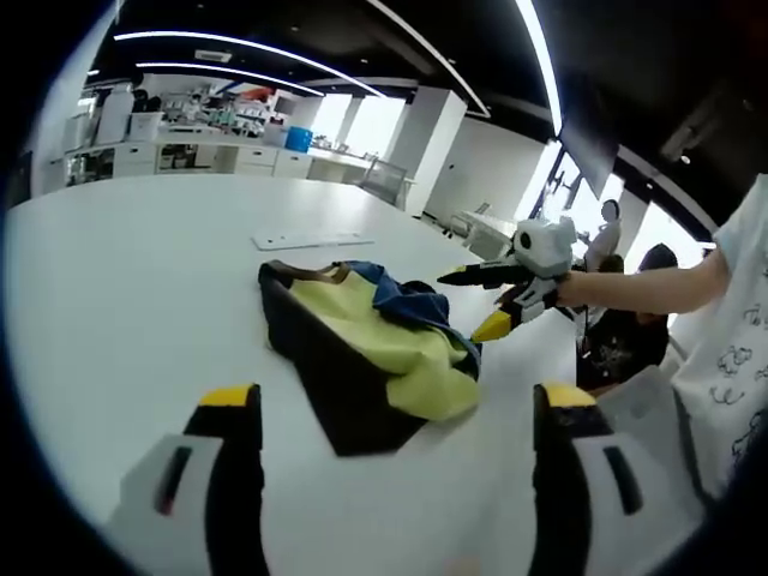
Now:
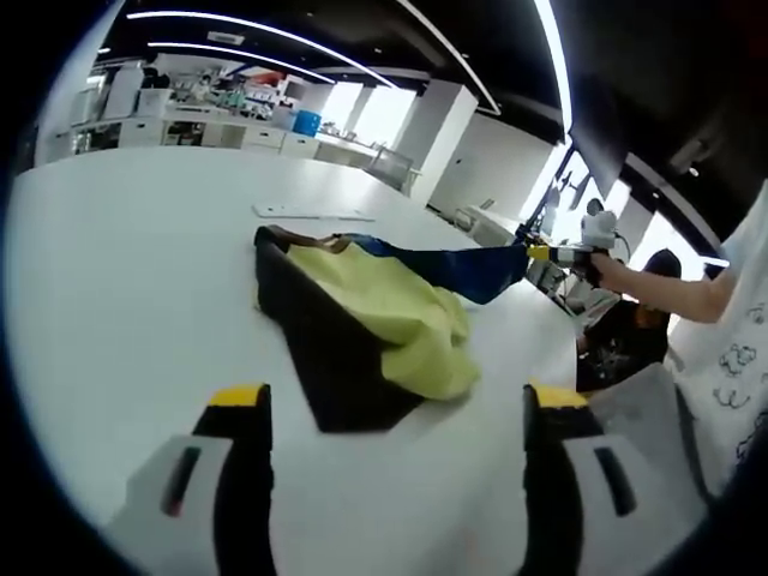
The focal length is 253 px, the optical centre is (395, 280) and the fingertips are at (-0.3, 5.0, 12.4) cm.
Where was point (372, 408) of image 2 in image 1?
[380, 433]
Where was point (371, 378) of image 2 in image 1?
[378, 406]
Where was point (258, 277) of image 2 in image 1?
[266, 316]
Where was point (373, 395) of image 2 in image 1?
[380, 421]
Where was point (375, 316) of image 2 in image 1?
[377, 349]
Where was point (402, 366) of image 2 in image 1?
[405, 393]
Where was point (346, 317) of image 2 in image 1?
[350, 352]
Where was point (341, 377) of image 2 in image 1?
[350, 407]
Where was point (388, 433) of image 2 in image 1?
[395, 454]
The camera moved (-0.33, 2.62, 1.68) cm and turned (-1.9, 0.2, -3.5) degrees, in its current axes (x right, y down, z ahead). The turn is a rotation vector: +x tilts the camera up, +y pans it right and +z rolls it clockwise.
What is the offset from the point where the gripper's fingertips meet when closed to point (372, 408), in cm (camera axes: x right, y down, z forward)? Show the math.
Match in image 1: (380, 433)
Lens distortion: too large to triangulate
Depth by eye ≈ 18.3 cm
Right of the camera ≈ -1.8 cm
Down from the camera ≈ 10.2 cm
Offset = (right, down, depth) − fingertips = (-1.8, 10.2, 18.3) − (-0.3, 5.0, 12.4) = (-1.5, 5.2, 5.9) cm
Would closing now pinch that exact spot? no
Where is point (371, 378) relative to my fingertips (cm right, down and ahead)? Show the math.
Match in image 1: (378, 406)
Lens distortion: too large to triangulate
Depth by eye ≈ 20.1 cm
Right of the camera ≈ -2.0 cm
Down from the camera ≈ 8.2 cm
Offset = (right, down, depth) − fingertips = (-2.0, 8.2, 20.1) − (-0.3, 5.0, 12.4) = (-1.7, 3.2, 7.7) cm
Would closing now pinch that exact spot? no
